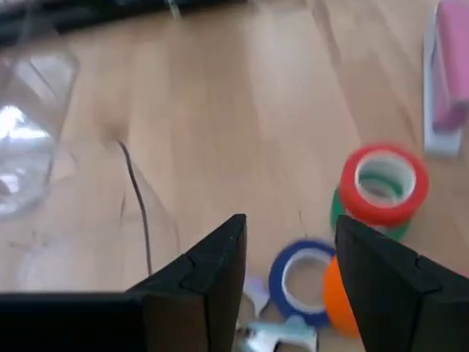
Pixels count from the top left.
The distance from the fingertips to the red roll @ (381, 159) is 15 centimeters.
The distance from the fingertips to the pink stapler is 21 centimeters.
